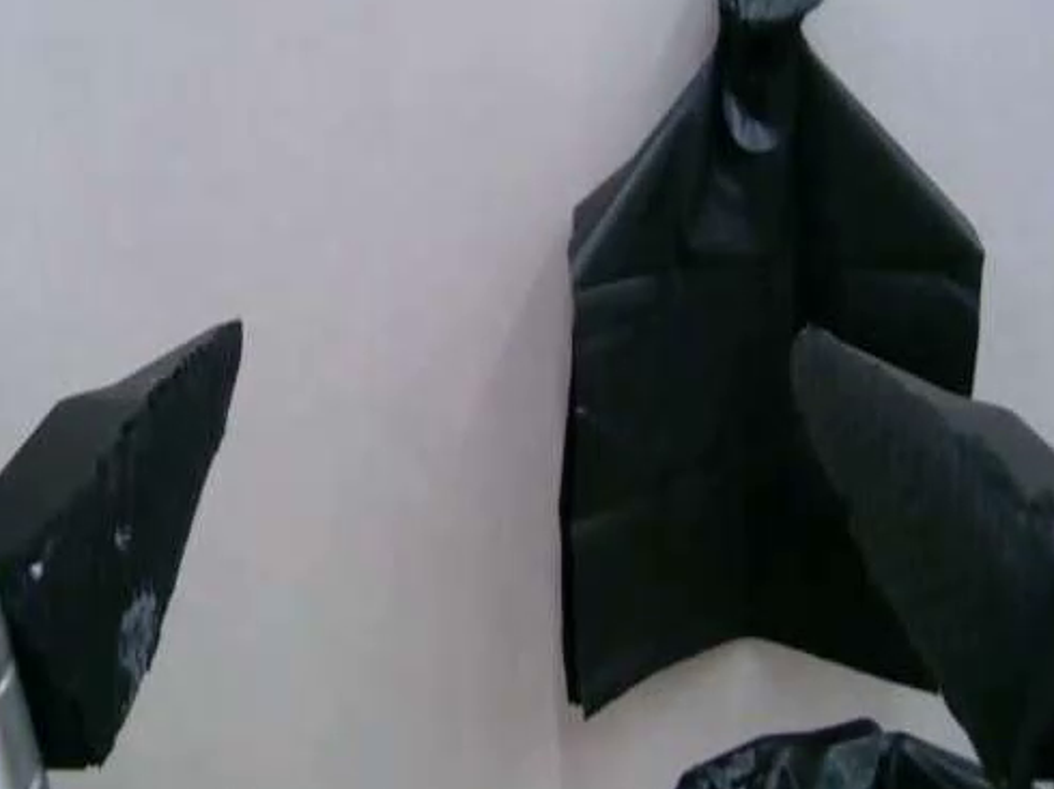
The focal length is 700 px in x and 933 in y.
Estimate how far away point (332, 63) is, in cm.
49.0
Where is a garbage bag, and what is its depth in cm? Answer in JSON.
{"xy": [771, 213], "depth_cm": 48.7}
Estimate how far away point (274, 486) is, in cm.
53.4
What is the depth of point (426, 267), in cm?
51.4
